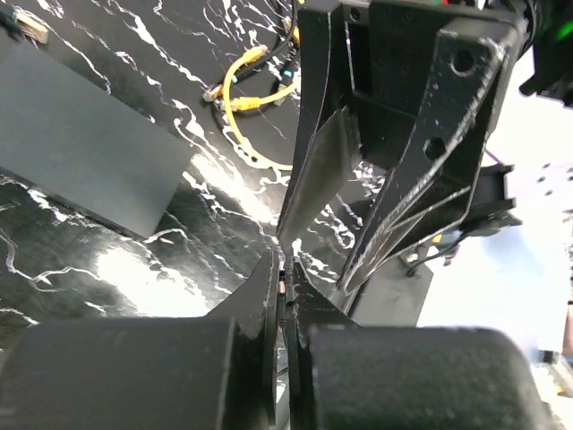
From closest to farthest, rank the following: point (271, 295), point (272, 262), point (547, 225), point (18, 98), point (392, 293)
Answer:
point (271, 295), point (272, 262), point (18, 98), point (392, 293), point (547, 225)

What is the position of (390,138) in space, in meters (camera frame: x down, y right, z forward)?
(-0.044, 0.057, 0.192)

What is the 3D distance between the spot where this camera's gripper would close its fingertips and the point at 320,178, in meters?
0.07

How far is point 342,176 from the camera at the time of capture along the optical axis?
0.21 m

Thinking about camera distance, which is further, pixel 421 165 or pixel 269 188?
pixel 269 188

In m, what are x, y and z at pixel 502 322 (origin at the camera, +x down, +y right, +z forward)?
(0.201, 0.417, 0.670)

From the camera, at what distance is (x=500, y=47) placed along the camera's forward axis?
0.11 metres

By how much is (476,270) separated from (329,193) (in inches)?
21.84

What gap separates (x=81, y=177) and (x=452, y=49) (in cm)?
27.9

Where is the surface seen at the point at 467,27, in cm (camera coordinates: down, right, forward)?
(-6.6, 6.2, 11.8)

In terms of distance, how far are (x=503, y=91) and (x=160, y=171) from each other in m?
0.27

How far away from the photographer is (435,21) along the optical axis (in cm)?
13.0

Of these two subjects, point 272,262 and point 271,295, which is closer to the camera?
point 271,295

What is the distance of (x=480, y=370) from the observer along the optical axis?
0.03 metres

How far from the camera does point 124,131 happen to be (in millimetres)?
308

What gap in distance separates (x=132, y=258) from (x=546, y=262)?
92.6cm

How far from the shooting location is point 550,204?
0.41 metres

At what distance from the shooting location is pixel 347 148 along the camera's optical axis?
0.673 feet

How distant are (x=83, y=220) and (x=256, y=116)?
0.731 ft

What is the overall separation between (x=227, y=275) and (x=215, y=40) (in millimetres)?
271

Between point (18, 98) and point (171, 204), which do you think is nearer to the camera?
point (18, 98)

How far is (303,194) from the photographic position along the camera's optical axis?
19.1 centimetres

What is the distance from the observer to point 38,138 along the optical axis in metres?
0.27

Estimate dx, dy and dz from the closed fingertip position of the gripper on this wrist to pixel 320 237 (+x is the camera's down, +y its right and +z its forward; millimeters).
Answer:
(6, 43, 297)

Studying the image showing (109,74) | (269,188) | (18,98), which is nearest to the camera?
(18,98)

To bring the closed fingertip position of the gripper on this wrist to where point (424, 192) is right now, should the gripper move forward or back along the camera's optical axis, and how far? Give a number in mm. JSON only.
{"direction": "forward", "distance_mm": 20}

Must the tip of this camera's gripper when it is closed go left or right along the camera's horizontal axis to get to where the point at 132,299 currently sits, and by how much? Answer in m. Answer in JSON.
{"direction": "left", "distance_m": 0.137}
